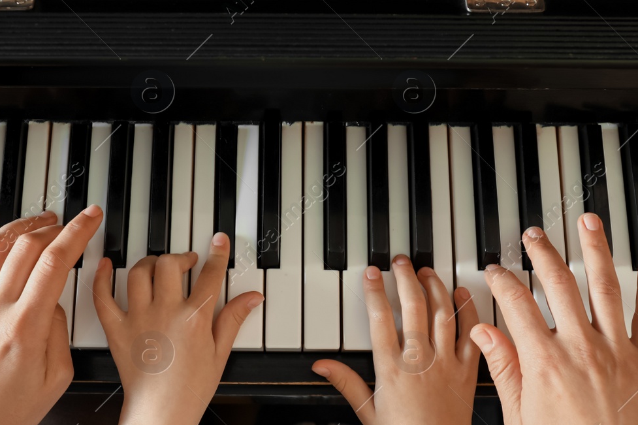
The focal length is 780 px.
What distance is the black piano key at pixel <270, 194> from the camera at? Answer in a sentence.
In camera coordinates, the black piano key at pixel <270, 194> has a depth of 19.8 inches.
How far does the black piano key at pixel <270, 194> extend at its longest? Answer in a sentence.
The length of the black piano key at pixel <270, 194> is about 3.8 inches.
